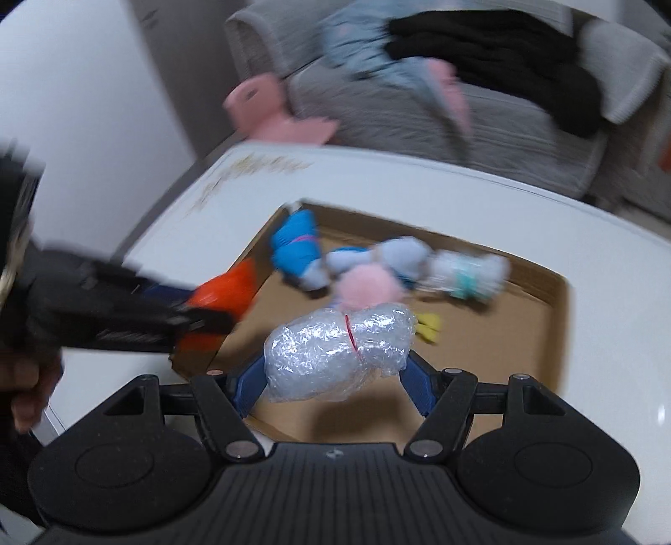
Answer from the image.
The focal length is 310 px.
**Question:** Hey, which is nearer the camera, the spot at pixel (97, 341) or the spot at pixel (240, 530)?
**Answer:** The spot at pixel (240, 530) is closer.

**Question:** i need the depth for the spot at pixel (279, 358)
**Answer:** Estimated at 0.122 meters.

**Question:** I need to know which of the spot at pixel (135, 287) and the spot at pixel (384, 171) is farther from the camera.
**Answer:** The spot at pixel (384, 171), by depth.

